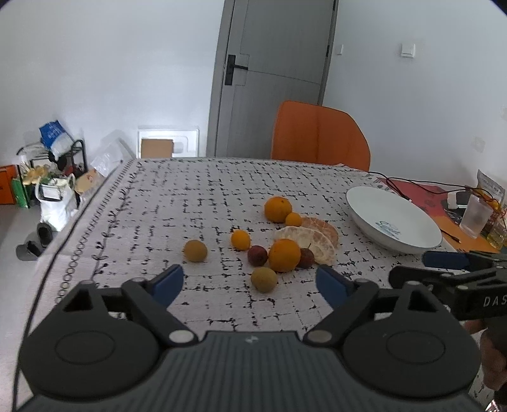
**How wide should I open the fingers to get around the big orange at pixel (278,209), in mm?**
43 millimeters

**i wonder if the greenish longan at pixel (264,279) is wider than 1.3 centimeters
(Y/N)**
Y

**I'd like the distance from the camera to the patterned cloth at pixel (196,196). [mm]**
389 millimeters

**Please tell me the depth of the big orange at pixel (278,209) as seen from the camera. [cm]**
34.6 centimeters

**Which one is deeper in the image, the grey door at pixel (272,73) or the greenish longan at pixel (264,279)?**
the grey door

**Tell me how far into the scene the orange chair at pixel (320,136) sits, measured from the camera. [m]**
0.915 meters

